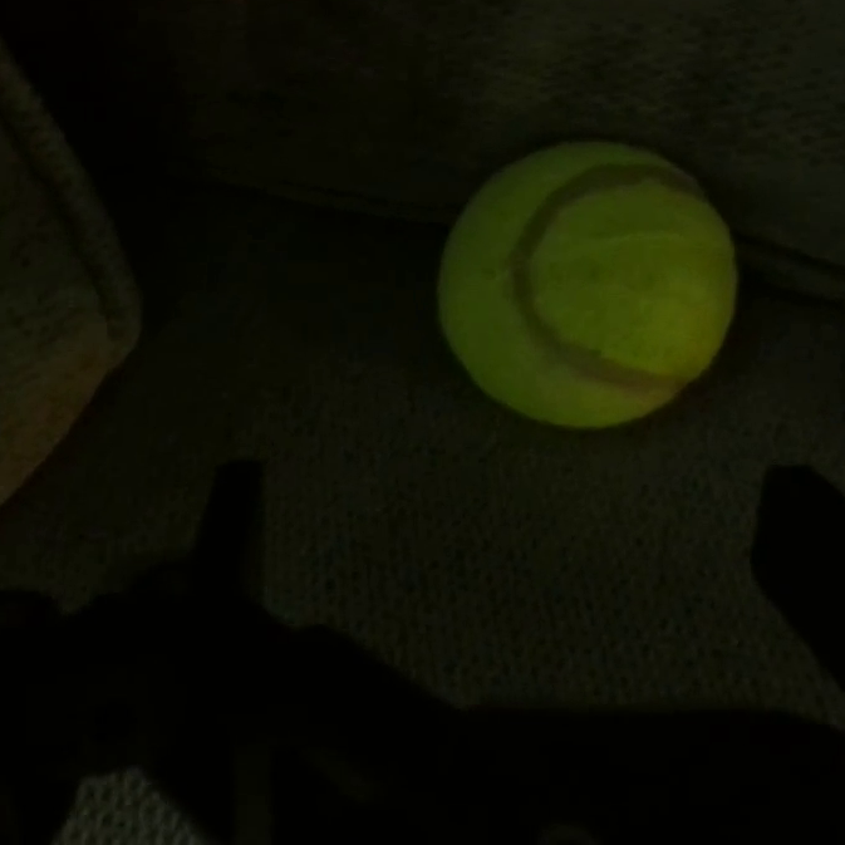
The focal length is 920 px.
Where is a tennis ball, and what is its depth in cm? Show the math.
Pixel: (586, 269)
Edges: (466, 370), (706, 199)
Size in pixels = √((706 − 466)² + (370 − 199)²) = 295 px
Real size ≈ 5.9 cm
Distance = focal length × real size ÷ size in pixels = 920 × 5.9 ÷ 295 = 18.4 cm
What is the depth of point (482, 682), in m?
0.18
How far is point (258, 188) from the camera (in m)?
0.24
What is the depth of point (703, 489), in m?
0.21
